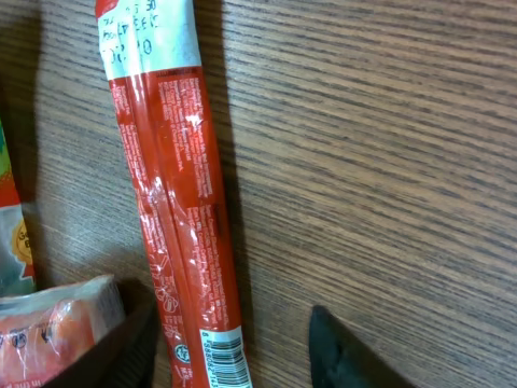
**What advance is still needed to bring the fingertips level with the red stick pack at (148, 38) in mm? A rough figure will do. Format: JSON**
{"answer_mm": 35}

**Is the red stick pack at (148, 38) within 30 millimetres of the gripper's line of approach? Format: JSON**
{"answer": false}

